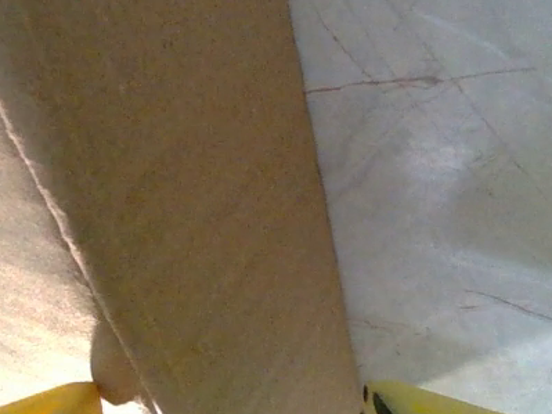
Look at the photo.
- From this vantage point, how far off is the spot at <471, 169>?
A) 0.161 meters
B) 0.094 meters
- B) 0.094 meters
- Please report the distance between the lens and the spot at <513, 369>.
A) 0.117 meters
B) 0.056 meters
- A) 0.117 meters
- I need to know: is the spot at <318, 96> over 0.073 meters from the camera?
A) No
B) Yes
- B) Yes
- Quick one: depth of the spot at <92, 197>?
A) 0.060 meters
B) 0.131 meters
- A) 0.060 meters
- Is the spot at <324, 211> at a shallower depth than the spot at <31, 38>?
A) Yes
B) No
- B) No
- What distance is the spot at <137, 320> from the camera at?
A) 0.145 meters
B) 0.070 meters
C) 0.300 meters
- B) 0.070 meters
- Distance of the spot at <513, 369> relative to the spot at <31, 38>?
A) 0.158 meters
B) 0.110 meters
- B) 0.110 meters
